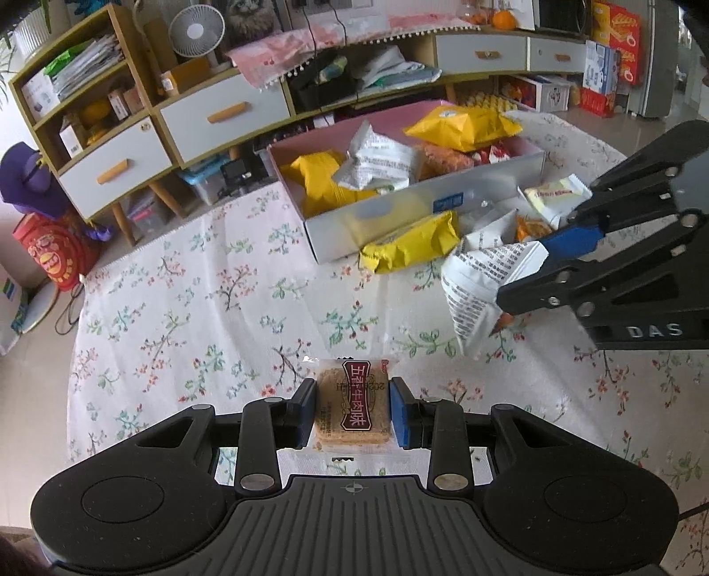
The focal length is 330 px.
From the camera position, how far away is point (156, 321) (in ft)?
0.920

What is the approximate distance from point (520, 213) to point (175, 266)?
36.3cm

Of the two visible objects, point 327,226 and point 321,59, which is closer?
point 327,226

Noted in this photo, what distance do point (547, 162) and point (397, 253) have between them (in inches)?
10.92

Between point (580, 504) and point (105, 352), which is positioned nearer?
point (580, 504)

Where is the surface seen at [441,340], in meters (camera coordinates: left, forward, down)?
(-0.058, 0.219, 0.024)

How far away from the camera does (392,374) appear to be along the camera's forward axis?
0.692 feet

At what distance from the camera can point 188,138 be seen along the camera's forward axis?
2.646ft

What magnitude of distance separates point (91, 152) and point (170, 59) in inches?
14.68

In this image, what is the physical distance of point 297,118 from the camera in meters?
0.911

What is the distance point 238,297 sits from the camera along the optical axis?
279 mm

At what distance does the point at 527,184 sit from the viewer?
29.2 centimetres

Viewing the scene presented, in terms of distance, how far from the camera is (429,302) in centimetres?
24.0

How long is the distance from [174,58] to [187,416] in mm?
1131

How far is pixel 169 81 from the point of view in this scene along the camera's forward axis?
662 mm

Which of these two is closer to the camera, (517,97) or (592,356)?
(592,356)

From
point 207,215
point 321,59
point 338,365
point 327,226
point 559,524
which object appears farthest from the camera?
point 321,59

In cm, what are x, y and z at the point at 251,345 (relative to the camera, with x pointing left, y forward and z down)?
(8.0, 24.4, 3.0)

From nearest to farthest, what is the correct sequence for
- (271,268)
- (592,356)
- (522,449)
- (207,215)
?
1. (522,449)
2. (592,356)
3. (271,268)
4. (207,215)

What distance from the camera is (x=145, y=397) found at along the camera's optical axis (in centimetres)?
23.0

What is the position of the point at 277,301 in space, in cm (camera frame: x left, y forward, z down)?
(6.4, 26.8, -0.4)

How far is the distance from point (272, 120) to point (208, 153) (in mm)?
224

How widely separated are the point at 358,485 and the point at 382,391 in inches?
3.59
